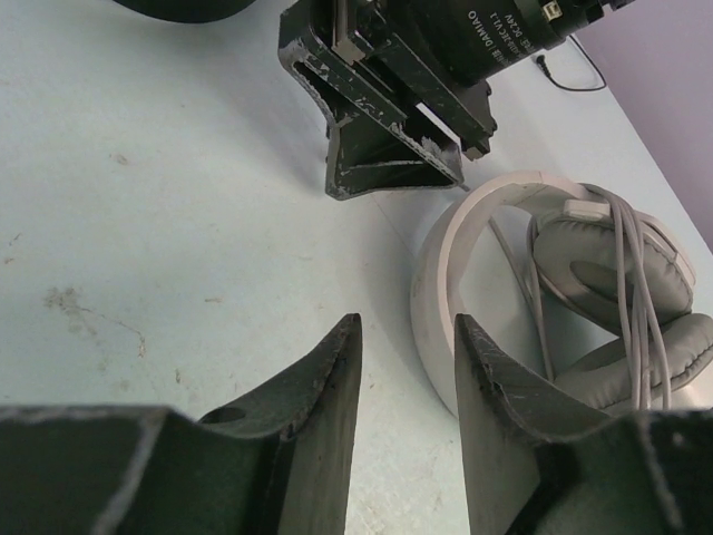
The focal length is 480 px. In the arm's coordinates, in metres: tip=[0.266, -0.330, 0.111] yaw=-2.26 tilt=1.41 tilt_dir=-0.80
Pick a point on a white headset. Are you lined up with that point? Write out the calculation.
White headset: at (680, 368)
Spot straight below the gripper: (287, 393)
Offset right in the picture ≈ 0.182 m
Offset up in the picture ≈ 0.018 m
Picture right, in the arm's axes = (cos(yaw), sin(yaw)) = (cos(-2.26), sin(-2.26)) = (-0.636, -0.772)
Picture up, in the arm's axes = (-sin(yaw), cos(yaw)) = (0.772, -0.636)
Move = offset right × picture right + offset up × picture up = 0.182 × (-0.636, -0.772) + 0.018 × (0.772, -0.636) = (-0.102, -0.152) m
New position = tip + move = (0.266, -0.330) + (-0.102, -0.152) = (0.164, -0.482) m
Distance to move = √((-0.102)² + (-0.152)²) = 0.183 m
Lined up (within 0.02 m)? 0.183 ≥ 0.02, so no
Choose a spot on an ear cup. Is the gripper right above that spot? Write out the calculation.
Ear cup: at (575, 244)
Spot straight below the gripper: (287, 393)
Offset right in the picture ≈ 0.156 m
Offset up in the picture ≈ 0.104 m
Picture right, in the arm's axes = (cos(yaw), sin(yaw)) = (cos(-2.26), sin(-2.26)) = (-0.636, -0.772)
Picture up, in the arm's axes = (-sin(yaw), cos(yaw)) = (0.772, -0.636)
Move = offset right × picture right + offset up × picture up = 0.156 × (-0.636, -0.772) + 0.104 × (0.772, -0.636) = (-0.019, -0.187) m
New position = tip + move = (0.266, -0.330) + (-0.019, -0.187) = (0.247, -0.517) m
Distance to move = √((-0.019)² + (-0.187)²) = 0.188 m
Lined up (within 0.02 m)? 0.188 ≥ 0.02, so no
